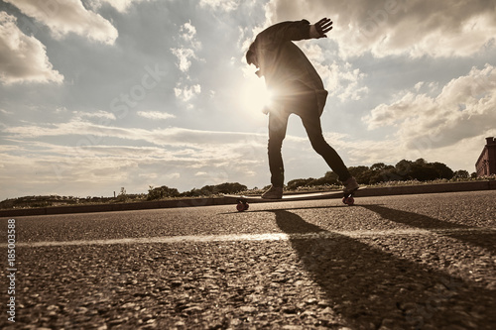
Physically, the dark hoodie is about 69 centimetres in length.
The width across the dark pants works out to 37 centimetres.
The physical length of the skateboard comes to roughly 106 centimetres.
